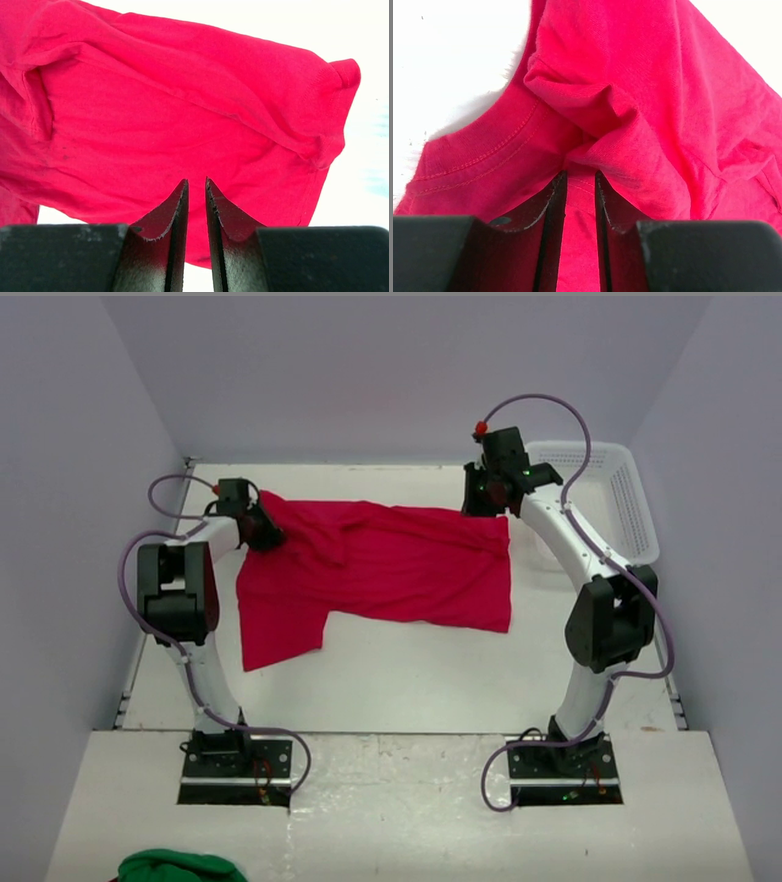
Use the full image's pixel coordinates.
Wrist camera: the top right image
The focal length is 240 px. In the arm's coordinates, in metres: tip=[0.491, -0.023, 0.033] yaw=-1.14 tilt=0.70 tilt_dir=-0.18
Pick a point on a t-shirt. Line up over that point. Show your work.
T-shirt: pixel (648, 90)
Going straight down, the gripper lands at: (573, 181)
Gap right in the image ≈ 0.042 m
Gap up in the image ≈ 0.059 m
Image right, in the arm's axes = (cos(yaw), sin(yaw)) = (cos(-1.14), sin(-1.14)) = (0.418, -0.909)
Image up, in the arm's axes = (-sin(yaw), cos(yaw)) = (0.909, 0.418)
Move = gap right · image right + gap up · image up = 0.042 · (0.418, -0.909) + 0.059 · (0.909, 0.418) = (0.071, -0.014) m
Target = tip + move = (0.491, -0.023) + (0.071, -0.014) = (0.562, -0.037) m
Distance to move = √(0.071² + (-0.014)²) = 0.072 m
Lined up before the move (within 0.02 m)? 0.072 ≥ 0.02, so no
